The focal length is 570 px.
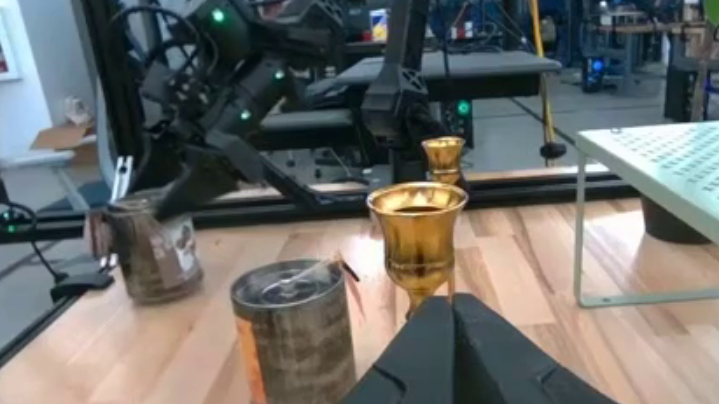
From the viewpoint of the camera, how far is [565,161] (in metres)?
1.324

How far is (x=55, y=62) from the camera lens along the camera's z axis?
16.392 ft

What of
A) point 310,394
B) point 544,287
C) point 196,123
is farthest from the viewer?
point 196,123

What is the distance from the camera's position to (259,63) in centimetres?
59.5

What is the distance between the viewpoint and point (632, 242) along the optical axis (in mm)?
598

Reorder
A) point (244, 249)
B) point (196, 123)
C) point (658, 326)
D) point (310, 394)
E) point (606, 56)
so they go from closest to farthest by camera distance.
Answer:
point (310, 394), point (658, 326), point (196, 123), point (244, 249), point (606, 56)

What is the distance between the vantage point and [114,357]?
48.3cm

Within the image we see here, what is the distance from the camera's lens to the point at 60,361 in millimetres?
490

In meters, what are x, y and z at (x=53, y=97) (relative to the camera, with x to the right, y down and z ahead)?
(-2.585, -0.887, 5.021)

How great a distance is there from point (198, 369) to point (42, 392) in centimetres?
11.7

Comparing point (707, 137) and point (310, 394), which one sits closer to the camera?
point (310, 394)

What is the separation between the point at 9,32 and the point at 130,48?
489.4cm

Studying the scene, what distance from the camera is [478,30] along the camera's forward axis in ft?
4.699

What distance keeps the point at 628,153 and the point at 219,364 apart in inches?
13.51

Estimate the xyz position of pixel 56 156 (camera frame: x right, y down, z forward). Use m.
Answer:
(-2.491, -0.373, 4.878)

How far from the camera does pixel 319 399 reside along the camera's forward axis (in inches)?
14.25

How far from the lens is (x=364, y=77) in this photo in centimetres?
119.2

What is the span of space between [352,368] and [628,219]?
0.441 meters

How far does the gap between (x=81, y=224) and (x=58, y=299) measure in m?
0.219

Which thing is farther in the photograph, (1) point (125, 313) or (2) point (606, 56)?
(2) point (606, 56)

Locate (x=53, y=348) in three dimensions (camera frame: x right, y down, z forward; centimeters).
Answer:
(-26.8, 12.9, 51.2)

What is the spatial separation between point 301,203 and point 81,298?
0.286 metres

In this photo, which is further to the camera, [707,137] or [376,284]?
[376,284]
